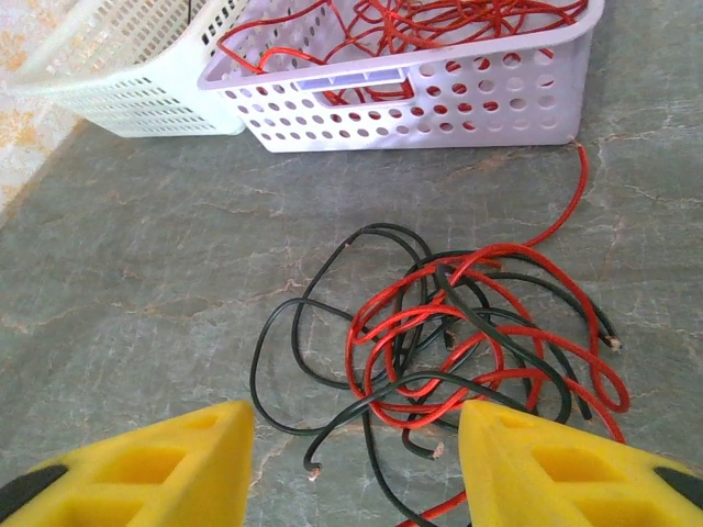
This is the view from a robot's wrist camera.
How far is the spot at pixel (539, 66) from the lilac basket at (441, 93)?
5.6 centimeters.

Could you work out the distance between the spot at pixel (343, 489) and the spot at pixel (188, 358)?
14.2 centimeters.

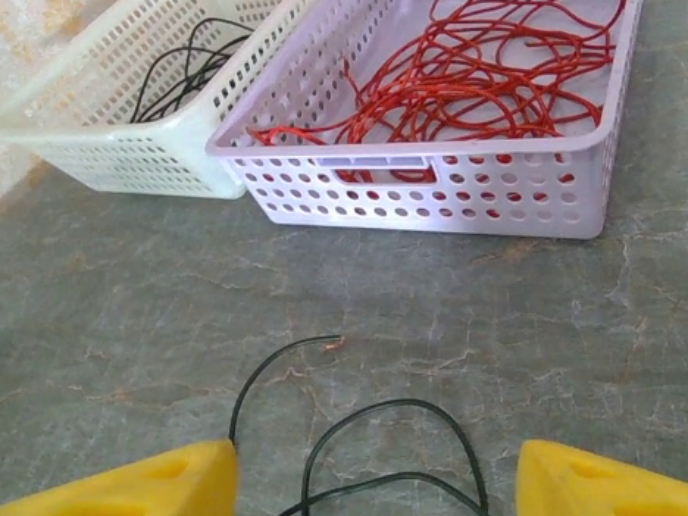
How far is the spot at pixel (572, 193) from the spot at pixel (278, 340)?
19.4 centimeters.

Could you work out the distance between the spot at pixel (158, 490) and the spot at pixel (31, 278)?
50.9 centimeters.

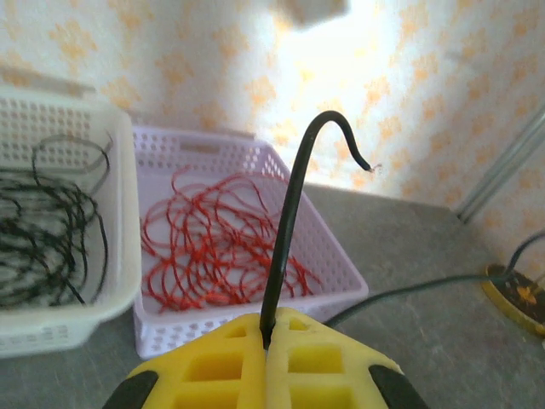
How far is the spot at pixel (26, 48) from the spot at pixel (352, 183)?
62.3 centimeters.

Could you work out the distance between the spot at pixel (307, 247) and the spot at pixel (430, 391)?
23.1 centimeters.

